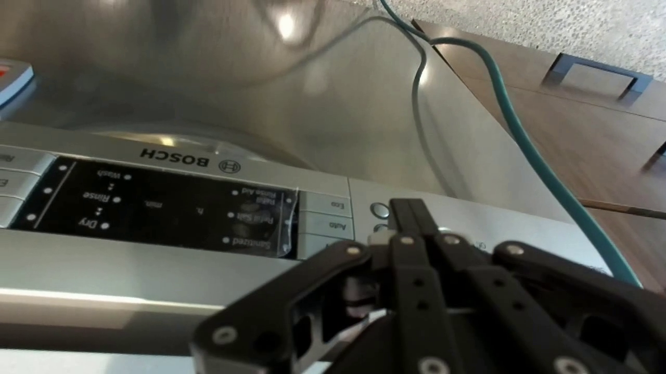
The camera is separated from the display at pixel x=171, y=199 by 7.3 inches.
Point x=307, y=131 is farther from the camera than point x=140, y=140 by 3.4 inches.
Point x=221, y=289 is at a depth of 6.3 inches.
